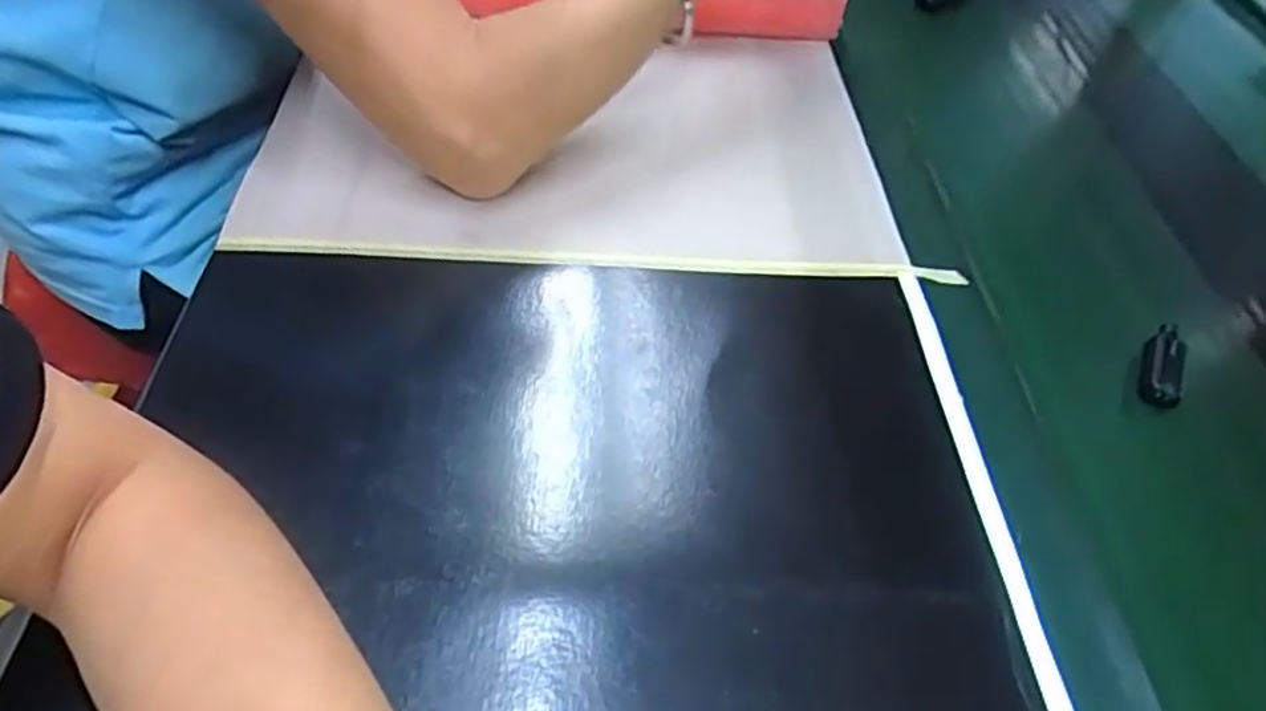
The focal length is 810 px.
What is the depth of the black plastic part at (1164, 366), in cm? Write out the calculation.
Opposite edges: (1167, 323), (1156, 408)
Real span: about 4.4 cm
Apparent span = sqrt((1167 - 1156)^2 + (408 - 323)^2) = 86 px
Distance from the camera = focal length * real span / apparent span = 810 * 4.4 / 86 = 41.4 cm
